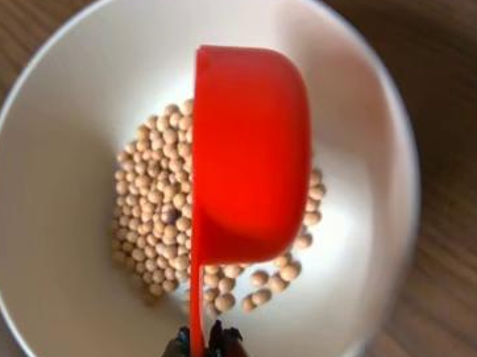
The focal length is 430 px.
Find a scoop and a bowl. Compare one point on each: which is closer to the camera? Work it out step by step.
Scoop: pixel (251, 169), depth ≈ 9.4 cm
Bowl: pixel (110, 69), depth ≈ 19.7 cm
Compare the depths: 9.4 < 19.7
Closer to the camera: scoop
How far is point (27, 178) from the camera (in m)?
0.195
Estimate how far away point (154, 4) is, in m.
0.172
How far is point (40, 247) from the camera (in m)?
0.198
